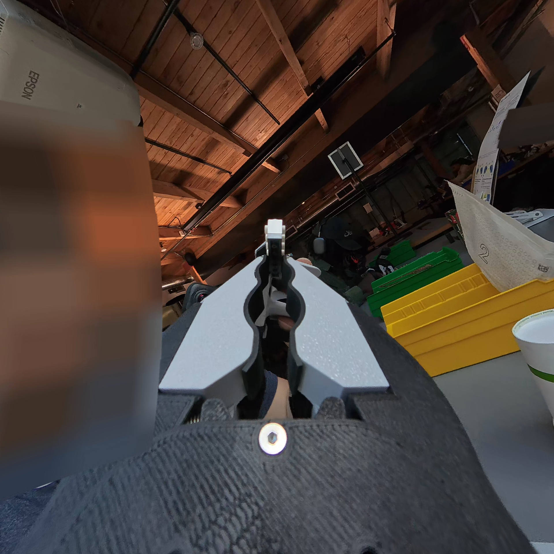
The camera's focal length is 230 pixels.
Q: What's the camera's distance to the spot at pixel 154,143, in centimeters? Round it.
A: About 294 centimeters.
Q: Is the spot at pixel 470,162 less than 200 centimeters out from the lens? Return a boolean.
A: False
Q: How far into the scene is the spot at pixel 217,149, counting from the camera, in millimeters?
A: About 3765 millimeters.
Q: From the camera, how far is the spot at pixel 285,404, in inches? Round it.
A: About 16 inches.
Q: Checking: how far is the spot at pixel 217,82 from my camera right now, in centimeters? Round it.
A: About 275 centimeters.
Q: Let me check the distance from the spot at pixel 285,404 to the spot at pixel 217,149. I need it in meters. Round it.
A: About 4.18 meters.
